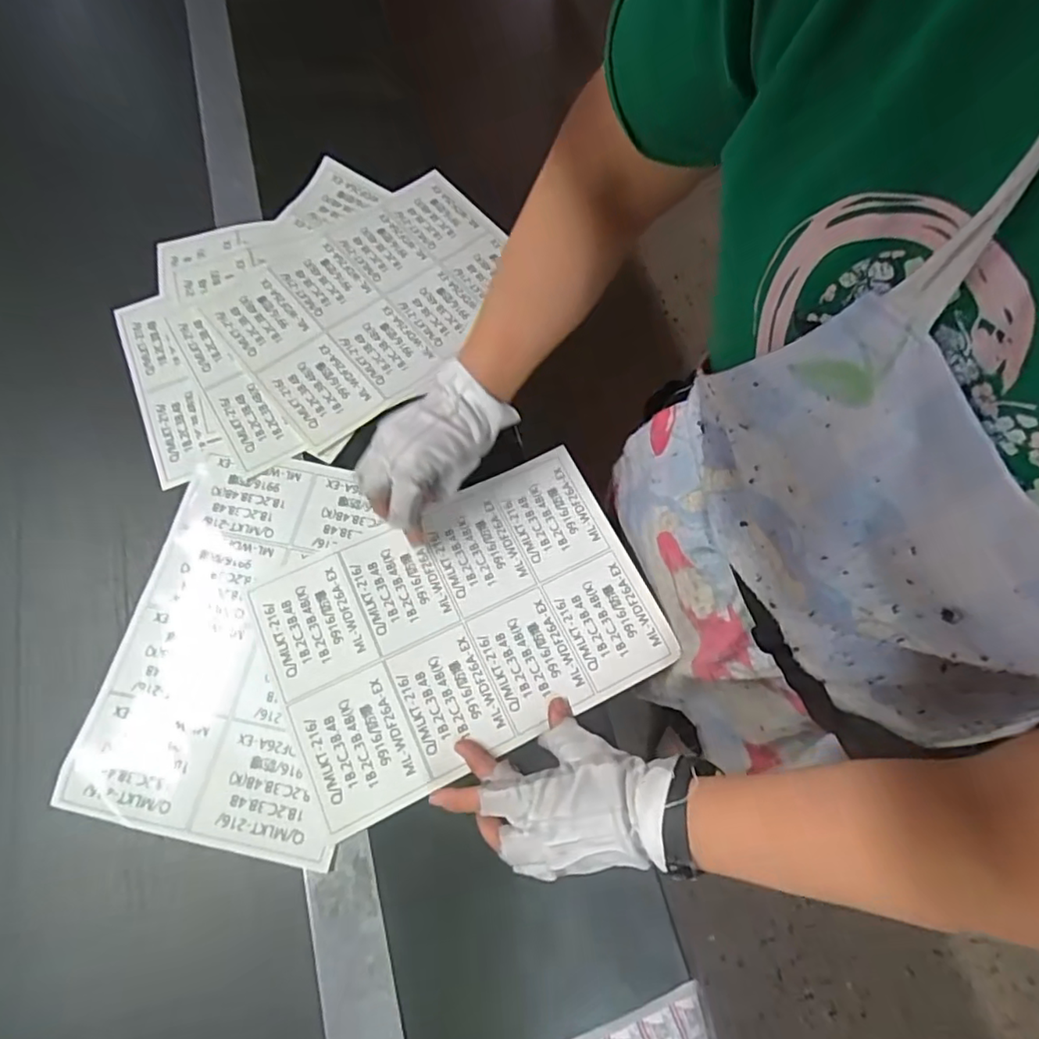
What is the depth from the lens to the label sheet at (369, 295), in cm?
59.3
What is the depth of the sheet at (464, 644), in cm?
48.8
